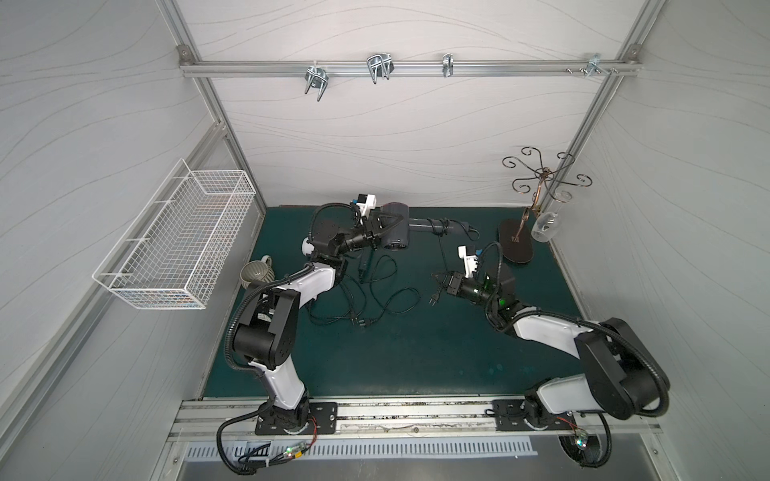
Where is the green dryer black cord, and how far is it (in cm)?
(419, 294), 96.9 cm
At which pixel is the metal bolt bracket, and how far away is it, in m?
(594, 64), 0.785 m
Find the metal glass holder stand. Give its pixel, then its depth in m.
(542, 176), 0.898 m
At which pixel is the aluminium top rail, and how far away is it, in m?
(187, 67), 0.778 m
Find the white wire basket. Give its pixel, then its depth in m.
(174, 254), 0.697 m
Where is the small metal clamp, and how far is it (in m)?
(448, 66), 0.807 m
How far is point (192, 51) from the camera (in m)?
0.790
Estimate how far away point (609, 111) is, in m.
0.915
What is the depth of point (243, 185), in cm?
77.0
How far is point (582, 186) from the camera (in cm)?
85.4
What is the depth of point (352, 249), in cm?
74.7
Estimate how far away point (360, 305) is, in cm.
95.9
